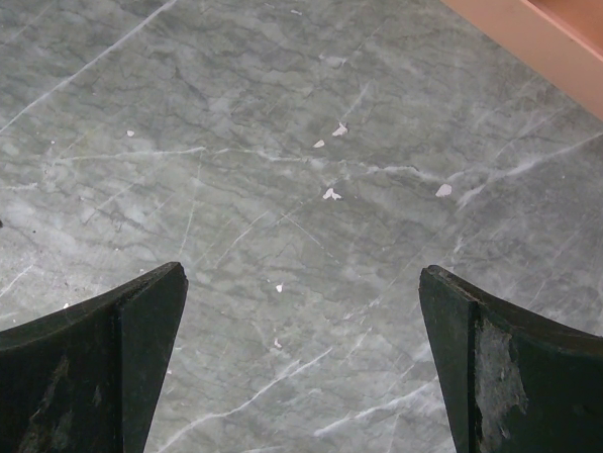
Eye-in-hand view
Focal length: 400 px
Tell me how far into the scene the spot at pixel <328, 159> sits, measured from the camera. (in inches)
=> 9.9 inches
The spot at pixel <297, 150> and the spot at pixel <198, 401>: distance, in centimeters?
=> 17.2 centimeters
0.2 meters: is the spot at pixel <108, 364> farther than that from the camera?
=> nope
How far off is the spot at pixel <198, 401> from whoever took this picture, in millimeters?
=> 256 millimeters
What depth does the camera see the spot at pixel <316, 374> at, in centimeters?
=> 25.6 centimeters
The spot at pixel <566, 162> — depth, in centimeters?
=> 25.3 centimeters
